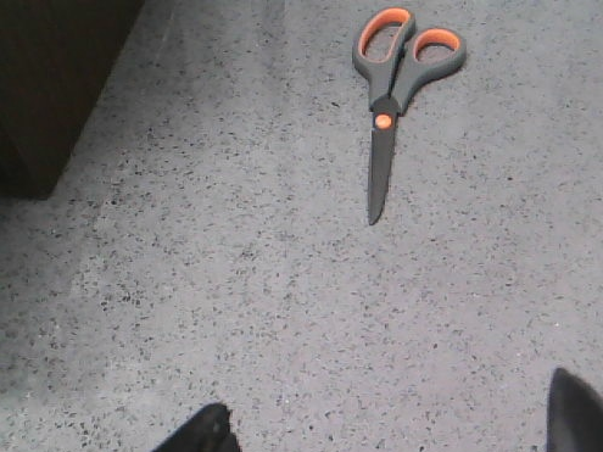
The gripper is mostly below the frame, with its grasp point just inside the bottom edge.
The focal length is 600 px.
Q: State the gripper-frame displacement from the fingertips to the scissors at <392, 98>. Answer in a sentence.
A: To bring the fingertips to the scissors at <392, 98>, the gripper must move 0.000 m to the left, 0.043 m up and 0.318 m forward.
